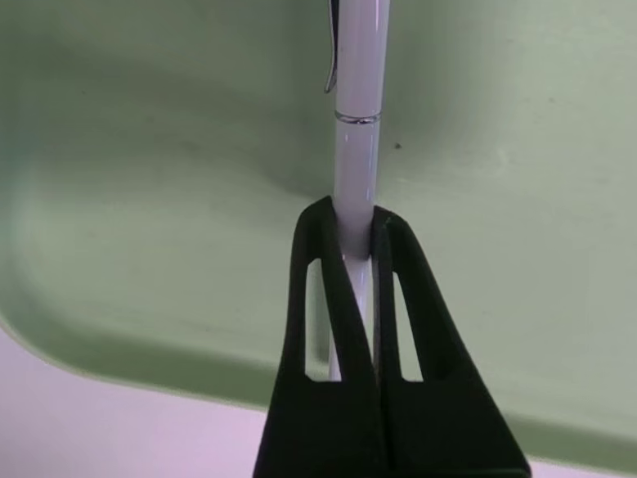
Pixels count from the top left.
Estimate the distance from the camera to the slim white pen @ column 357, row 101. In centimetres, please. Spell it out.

ten centimetres

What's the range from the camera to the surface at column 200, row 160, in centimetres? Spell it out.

twelve centimetres

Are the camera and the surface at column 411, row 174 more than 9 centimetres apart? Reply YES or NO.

YES

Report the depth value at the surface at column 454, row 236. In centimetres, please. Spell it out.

fourteen centimetres

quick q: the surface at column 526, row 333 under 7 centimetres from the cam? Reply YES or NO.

NO

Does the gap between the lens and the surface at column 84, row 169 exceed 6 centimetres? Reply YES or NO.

YES

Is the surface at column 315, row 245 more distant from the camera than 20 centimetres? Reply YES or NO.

NO

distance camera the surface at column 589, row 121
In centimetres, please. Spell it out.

twelve centimetres

